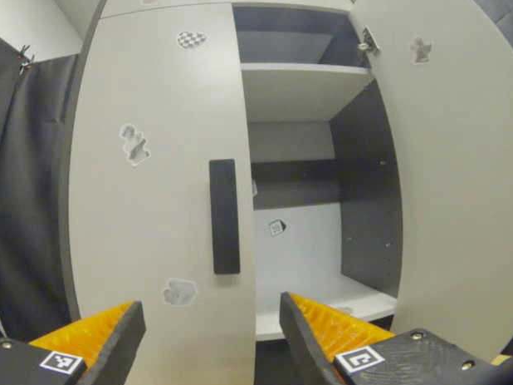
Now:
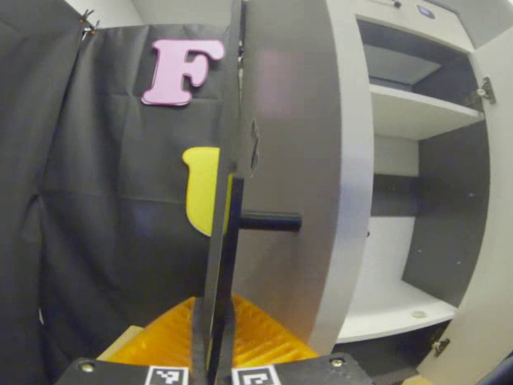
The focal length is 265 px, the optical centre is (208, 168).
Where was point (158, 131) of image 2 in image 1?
hidden
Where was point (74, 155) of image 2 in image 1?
[13, 180]
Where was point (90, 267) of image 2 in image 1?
[37, 284]
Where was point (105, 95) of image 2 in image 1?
[37, 123]
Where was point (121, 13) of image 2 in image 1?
[58, 45]
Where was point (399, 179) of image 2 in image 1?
[317, 163]
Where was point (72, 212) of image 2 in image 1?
[16, 233]
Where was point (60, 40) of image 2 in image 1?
out of view
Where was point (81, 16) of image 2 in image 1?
[18, 52]
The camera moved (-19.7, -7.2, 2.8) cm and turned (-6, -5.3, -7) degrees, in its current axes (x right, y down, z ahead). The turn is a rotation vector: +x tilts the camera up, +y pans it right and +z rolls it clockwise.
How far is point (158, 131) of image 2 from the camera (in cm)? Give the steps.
Match in image 1: hidden, so can't triangulate
Depth by eye ~ 91.3 cm
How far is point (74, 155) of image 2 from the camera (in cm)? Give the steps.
Match in image 1: (13, 180)
Lens distortion: too large to triangulate
Depth by eye ~ 87.6 cm
